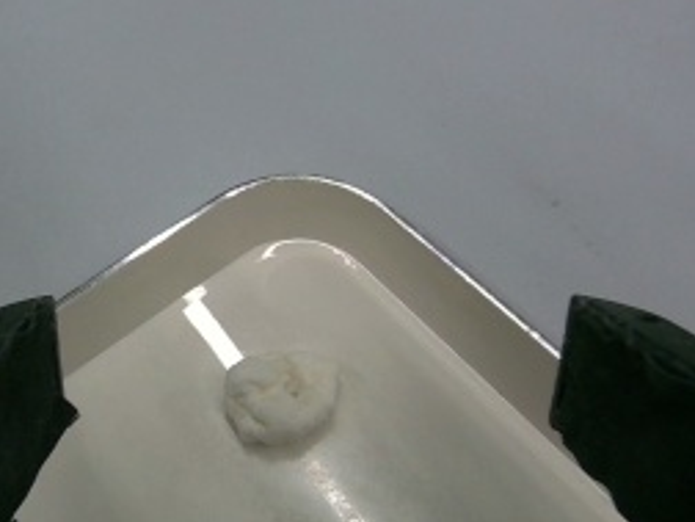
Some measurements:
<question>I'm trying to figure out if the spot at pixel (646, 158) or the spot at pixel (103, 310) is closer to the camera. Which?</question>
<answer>spot at pixel (103, 310)</answer>
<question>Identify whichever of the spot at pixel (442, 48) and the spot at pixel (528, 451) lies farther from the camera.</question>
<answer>spot at pixel (442, 48)</answer>
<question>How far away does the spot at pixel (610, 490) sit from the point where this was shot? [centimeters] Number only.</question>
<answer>8.7</answer>
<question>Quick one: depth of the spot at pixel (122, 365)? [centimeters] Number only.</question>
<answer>14.0</answer>
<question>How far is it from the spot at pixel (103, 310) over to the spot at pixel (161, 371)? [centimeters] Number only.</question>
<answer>2.0</answer>
